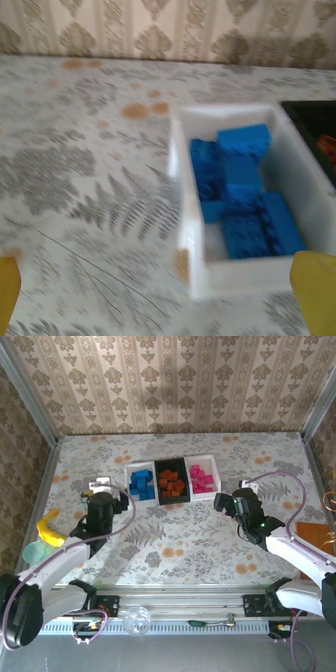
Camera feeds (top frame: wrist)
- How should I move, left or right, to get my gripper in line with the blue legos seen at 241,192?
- right
